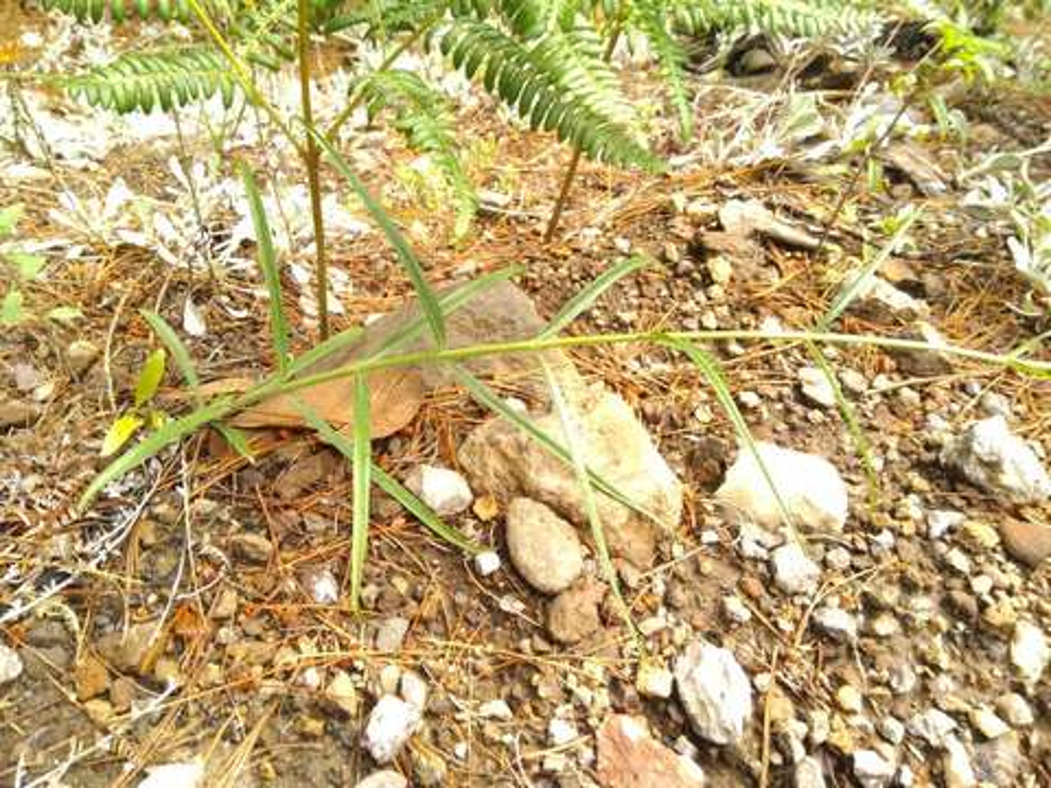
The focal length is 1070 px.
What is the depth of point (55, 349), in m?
0.540
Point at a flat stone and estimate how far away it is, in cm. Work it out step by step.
Location: (544, 546)
Edges: (515, 500), (568, 587)
Apparent size = sqrt((568 - 515)**2 + (587 - 500)**2) = 102 px
True size ~ 4.6 cm
Depth = focal length * true size / apparent size = 1070 * 4.6 / 102 = 48.3 cm
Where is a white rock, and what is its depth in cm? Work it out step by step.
Location: (791, 484)
Edges: (725, 480), (846, 500)
Apparent size = sqrt((846 - 725)**2 + (500 - 480)**2) = 123 px
True size ~ 5.8 cm
Depth = focal length * true size / apparent size = 1070 * 5.8 / 123 = 50.5 cm
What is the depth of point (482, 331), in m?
0.546
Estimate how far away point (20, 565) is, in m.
0.460
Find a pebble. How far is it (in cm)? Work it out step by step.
Location: (714, 692)
Edges: (695, 642), (732, 743)
Apparent size = sqrt((732 - 695)**2 + (743 - 642)**2) = 108 px
True size ~ 4.5 cm
Depth = focal length * true size / apparent size = 1070 * 4.5 / 108 = 44.6 cm
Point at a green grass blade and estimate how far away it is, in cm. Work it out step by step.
Location: (590, 497)
Edges: (546, 362), (640, 646)
Apparent size = sqrt((640 - 546)**2 + (646 - 362)**2) = 299 px
True size ~ 11.8 cm
Depth = focal length * true size / apparent size = 1070 * 11.8 / 299 = 42.2 cm
